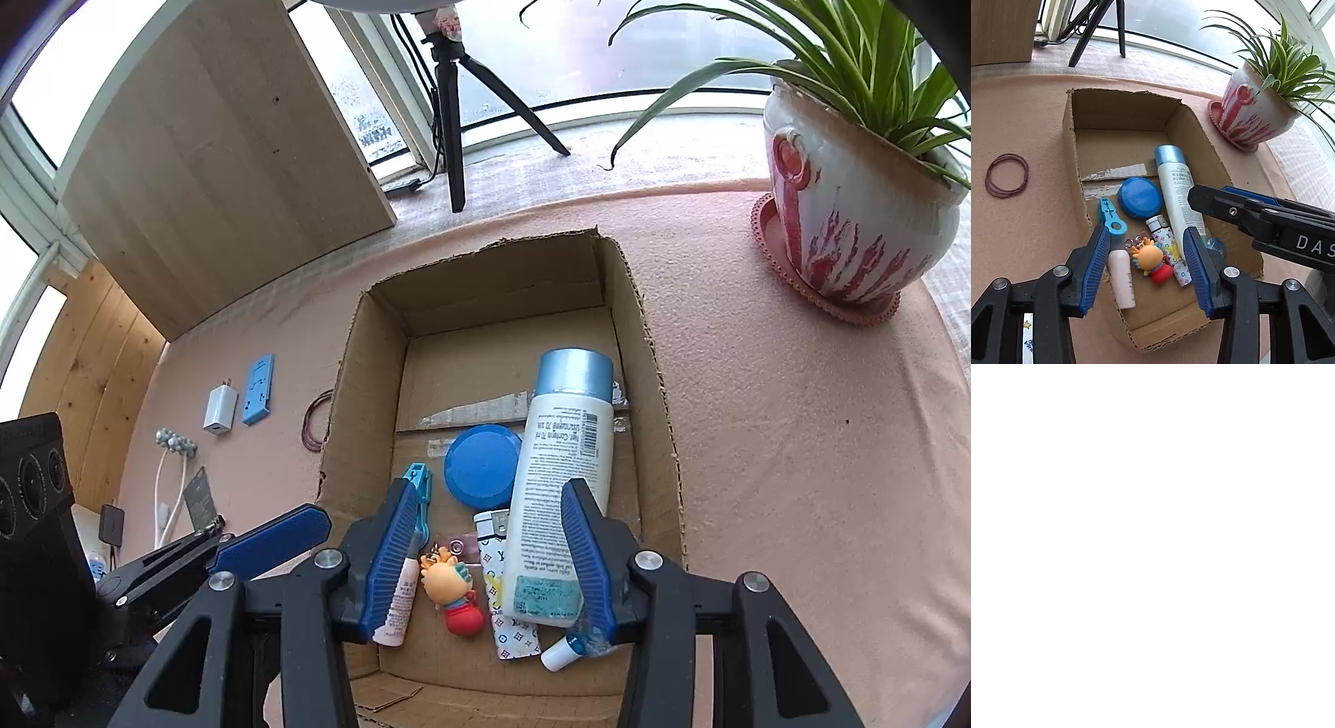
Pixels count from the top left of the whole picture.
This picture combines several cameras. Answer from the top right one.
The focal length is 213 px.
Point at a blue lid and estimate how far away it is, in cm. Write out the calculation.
Position in the image: (1140, 196)
Endpoints: (1129, 177), (1149, 218)
Size in pixels = √((1149 - 1129)² + (218 - 177)²) = 46 px
Physical size ≈ 5.1 cm
Depth = focal length · physical size / size in pixels = 213 · 5.1 / 46 = 23.6 cm
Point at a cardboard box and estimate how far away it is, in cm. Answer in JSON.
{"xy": [1072, 159], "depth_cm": 18.0}
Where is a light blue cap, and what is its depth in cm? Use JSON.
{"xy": [1169, 154], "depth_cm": 25.9}
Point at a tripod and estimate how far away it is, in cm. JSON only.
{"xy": [1095, 20], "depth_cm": 29.6}
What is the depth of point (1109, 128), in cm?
28.0
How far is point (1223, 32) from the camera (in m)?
0.557
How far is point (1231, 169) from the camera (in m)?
0.359
